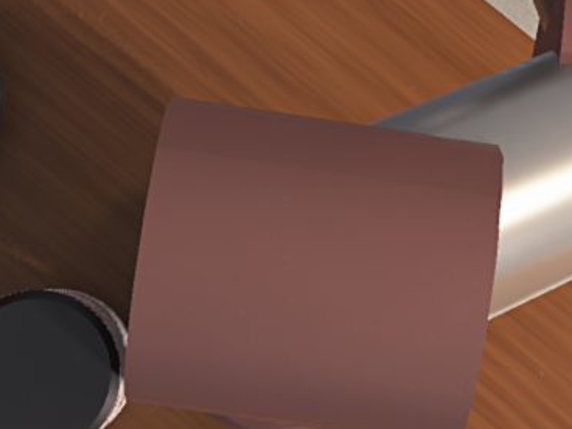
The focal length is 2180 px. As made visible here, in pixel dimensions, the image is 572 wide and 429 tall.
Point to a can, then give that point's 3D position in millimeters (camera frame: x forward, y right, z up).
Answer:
(41, 370), at (961, -107, -69)

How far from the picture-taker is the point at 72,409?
3.151 ft

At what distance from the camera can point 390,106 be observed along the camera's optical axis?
1.076 meters

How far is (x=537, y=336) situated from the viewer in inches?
42.22

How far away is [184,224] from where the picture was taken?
67.6 cm

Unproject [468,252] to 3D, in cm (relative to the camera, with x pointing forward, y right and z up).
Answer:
(67.7, 5.7, -1.2)

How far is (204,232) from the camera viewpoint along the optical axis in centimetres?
67.6

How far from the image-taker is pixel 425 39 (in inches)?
42.40

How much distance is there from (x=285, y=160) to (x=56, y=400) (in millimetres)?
306

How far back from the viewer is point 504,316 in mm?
1073

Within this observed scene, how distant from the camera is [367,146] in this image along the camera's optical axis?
0.700m

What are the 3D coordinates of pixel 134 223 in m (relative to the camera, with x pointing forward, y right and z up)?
(1.073, -0.074, -0.004)
